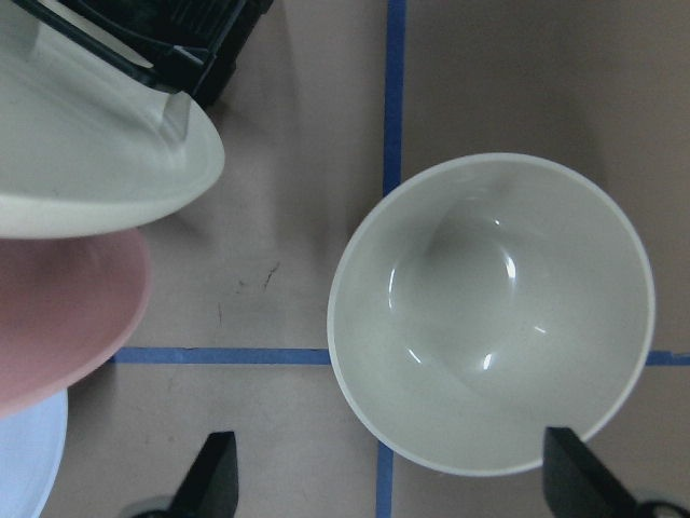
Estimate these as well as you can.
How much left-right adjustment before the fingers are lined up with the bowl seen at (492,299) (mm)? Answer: 73 millimetres to the right
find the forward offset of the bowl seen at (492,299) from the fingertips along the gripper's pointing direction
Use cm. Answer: 14.2 centimetres
